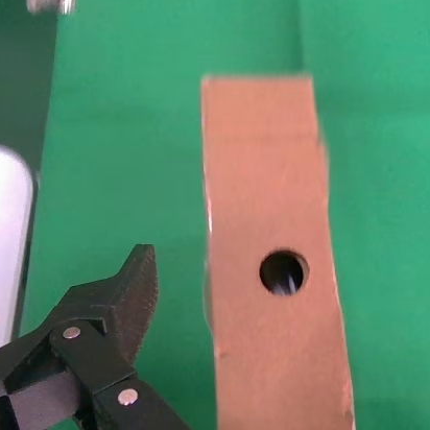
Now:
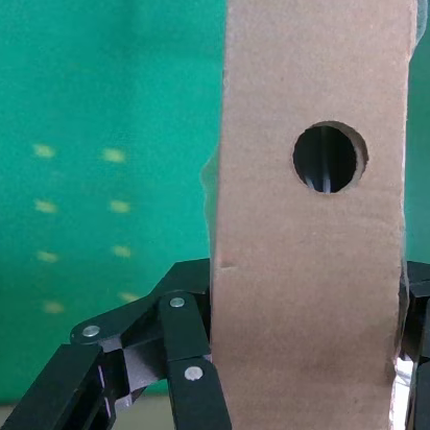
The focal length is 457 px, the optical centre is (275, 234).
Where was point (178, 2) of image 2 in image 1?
[352, 63]
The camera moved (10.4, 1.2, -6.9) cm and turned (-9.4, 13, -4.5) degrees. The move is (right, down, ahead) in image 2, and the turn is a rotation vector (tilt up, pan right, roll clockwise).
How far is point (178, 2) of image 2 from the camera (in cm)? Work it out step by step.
In image 1: (352, 63)
Lens distortion: small
Corrected for the turn = (352, 63) rotated by (9.4, -13, 4.5) degrees = (266, -22)
Shift in x = 266 - 178 = 88 px
Pixels from centre = 266 - 275 = -9 px
Depth = (focal length * move right - pixels from centre * move ahead) / shift = (457 * 10.4 - (-9) * (-6.9)) / 88 = (4752.8 - 62.1) / 88 = 4690.7 / 88 = 53.3 cm
